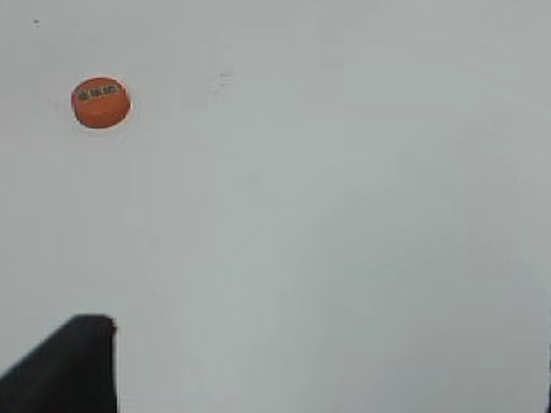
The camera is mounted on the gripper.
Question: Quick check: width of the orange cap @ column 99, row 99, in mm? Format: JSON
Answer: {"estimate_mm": 30}

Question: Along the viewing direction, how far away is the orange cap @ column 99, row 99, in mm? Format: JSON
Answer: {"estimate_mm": 453}

